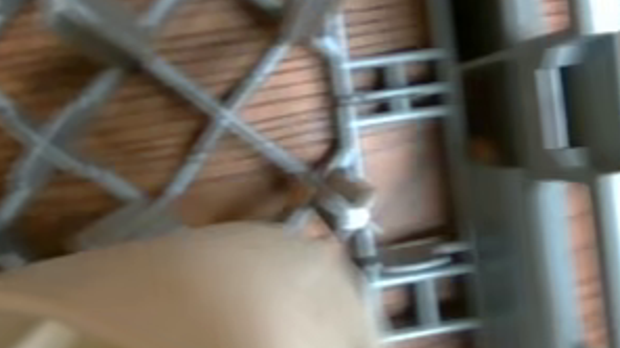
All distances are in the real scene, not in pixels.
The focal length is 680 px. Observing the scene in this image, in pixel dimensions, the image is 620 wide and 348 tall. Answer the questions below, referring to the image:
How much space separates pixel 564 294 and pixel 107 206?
146mm

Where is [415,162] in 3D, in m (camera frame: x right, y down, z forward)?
(0.037, -0.004, 0.237)

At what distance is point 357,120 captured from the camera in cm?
23.1

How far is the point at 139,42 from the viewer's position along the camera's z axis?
222 millimetres

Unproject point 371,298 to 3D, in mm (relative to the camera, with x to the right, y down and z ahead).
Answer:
(22, 43, 238)

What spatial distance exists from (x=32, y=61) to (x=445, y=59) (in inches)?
5.33

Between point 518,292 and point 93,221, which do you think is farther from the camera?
point 93,221

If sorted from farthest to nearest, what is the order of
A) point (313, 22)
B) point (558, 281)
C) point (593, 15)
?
point (313, 22)
point (558, 281)
point (593, 15)

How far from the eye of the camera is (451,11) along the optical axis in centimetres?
22.3

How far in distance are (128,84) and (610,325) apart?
163mm

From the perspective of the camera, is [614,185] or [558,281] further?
[558,281]

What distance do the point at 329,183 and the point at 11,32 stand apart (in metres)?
0.11

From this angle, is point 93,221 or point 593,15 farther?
point 93,221

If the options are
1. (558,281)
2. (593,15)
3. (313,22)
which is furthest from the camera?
(313,22)

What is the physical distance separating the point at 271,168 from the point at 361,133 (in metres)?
0.03

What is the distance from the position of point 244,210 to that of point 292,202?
0.055 ft

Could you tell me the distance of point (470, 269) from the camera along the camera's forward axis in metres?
0.23

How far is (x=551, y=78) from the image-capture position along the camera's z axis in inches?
5.98

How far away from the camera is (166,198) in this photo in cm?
23.1

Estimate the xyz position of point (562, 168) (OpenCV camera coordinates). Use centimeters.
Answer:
(5.9, -0.1, 15.4)

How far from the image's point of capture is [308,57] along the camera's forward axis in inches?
9.06

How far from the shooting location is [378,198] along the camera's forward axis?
237 millimetres

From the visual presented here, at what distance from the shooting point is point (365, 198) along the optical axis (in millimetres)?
227
